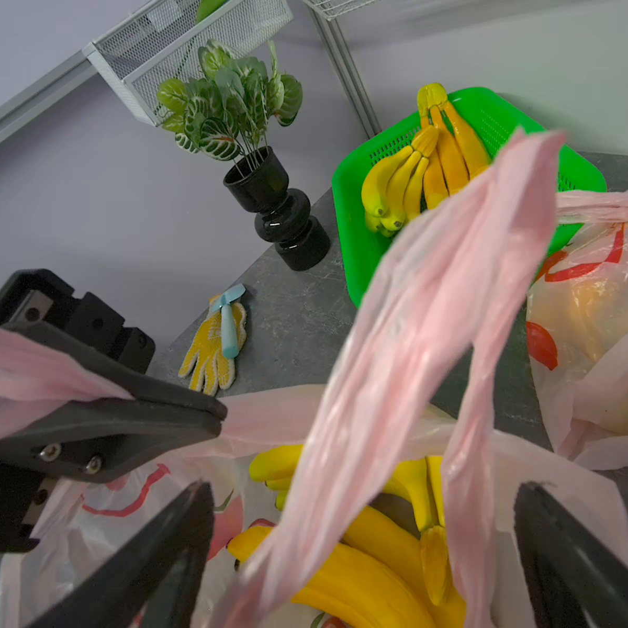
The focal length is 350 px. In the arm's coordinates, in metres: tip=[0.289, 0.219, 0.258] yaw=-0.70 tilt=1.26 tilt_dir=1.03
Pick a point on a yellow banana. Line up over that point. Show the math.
Yellow banana: pixel (371, 571)
Where the gripper would land: (508, 607)
Error right in the picture ≈ -0.078 m
Error up in the picture ≈ 0.015 m
Picture right, in the arm's axes = (cos(yaw), sin(yaw)) = (cos(-0.70), sin(-0.70)) = (0.765, -0.644)
Picture up, in the arm's axes = (-sin(yaw), cos(yaw)) = (0.644, 0.765)
Move = error right · picture right + error up · picture up = -0.078 · (0.765, -0.644) + 0.015 · (0.644, 0.765) = (-0.050, 0.062) m
Goal = tip + move = (0.289, 0.219) + (-0.050, 0.062) = (0.239, 0.281) m
Length of the move = √((-0.050)² + 0.062²) = 0.080 m
Lined up before moving (within 0.02 m)? 0.080 ≥ 0.02, so no
